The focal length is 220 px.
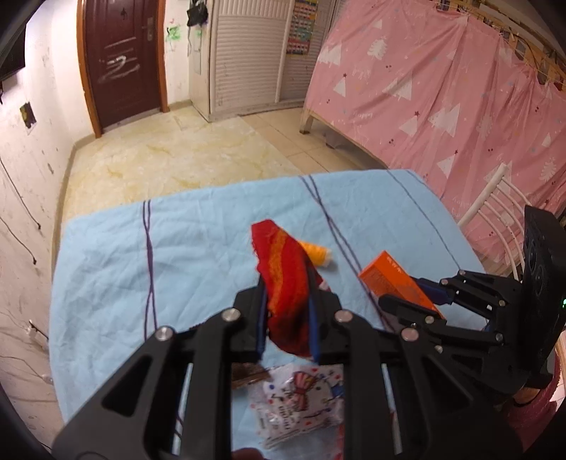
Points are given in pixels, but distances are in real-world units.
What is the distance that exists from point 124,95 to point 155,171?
121.0 cm

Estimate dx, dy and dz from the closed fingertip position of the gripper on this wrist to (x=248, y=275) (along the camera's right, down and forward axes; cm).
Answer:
(-3.4, 1.3, 6.4)

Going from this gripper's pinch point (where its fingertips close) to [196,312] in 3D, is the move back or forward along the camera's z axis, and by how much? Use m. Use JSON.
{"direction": "forward", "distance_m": 0.033}

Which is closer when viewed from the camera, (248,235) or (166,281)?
(166,281)

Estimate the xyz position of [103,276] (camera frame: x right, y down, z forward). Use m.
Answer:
(-0.183, 0.054, 0.156)

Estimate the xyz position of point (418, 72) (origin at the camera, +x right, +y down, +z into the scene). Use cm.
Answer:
(83.2, -95.0, 93.5)

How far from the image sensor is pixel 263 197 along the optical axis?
255mm

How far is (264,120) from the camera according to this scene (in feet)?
6.470

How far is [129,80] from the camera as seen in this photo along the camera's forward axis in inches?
55.42

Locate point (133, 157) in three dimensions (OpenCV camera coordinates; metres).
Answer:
(-1.249, -0.542, 1.405)

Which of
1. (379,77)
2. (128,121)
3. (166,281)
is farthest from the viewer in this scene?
(128,121)

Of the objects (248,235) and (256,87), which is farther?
(256,87)

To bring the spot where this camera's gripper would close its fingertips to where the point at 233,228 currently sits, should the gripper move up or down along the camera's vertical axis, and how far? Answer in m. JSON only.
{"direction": "up", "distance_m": 0.030}

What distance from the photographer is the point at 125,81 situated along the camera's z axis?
1.381m

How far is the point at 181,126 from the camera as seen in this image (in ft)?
5.745

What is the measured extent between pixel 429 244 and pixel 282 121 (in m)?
2.047

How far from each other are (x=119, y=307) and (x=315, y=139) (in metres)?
1.969

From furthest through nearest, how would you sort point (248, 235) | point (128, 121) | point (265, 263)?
point (128, 121), point (248, 235), point (265, 263)

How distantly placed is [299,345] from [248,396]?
0.085 meters

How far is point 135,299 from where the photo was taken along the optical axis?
15.6 cm

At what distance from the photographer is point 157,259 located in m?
0.184

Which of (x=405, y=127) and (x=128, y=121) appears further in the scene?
(x=128, y=121)

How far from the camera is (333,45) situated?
123.3 centimetres

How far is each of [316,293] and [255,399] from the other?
105 millimetres

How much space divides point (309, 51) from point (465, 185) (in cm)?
203.0

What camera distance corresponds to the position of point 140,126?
67.33 inches

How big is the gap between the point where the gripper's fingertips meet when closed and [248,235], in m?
0.101
